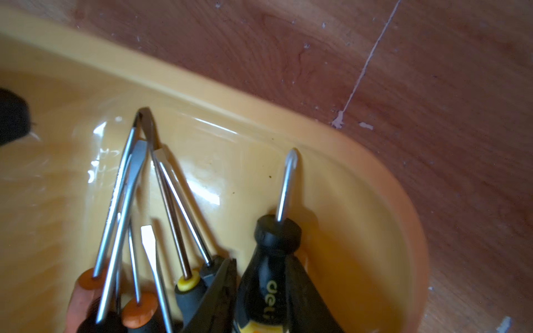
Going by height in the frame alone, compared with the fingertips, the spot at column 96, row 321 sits lower.
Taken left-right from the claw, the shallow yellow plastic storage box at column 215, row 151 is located 29 millimeters left.
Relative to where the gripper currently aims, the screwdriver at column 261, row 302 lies 0 millimeters left and 10 millimeters down.
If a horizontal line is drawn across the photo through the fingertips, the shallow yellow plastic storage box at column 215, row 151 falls above it.
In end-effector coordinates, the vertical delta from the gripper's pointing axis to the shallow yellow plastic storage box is 43 millimeters up.
